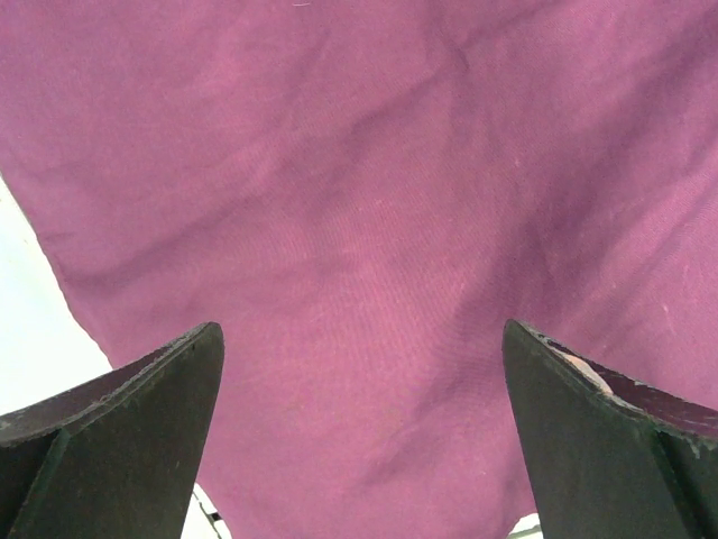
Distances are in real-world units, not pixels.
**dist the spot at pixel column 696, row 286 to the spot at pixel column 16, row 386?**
The spot at pixel column 16, row 386 lies at a distance from the spot at pixel column 696, row 286 of about 45.3 centimeters.

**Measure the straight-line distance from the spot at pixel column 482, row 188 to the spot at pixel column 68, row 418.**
The Euclidean distance from the spot at pixel column 482, row 188 to the spot at pixel column 68, row 418 measures 23.8 centimeters.

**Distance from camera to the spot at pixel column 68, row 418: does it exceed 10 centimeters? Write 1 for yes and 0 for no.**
0

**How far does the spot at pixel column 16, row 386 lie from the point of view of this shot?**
The spot at pixel column 16, row 386 sits 34.9 centimeters from the camera.

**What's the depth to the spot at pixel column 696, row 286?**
In camera coordinates, the spot at pixel column 696, row 286 has a depth of 27.2 centimeters.

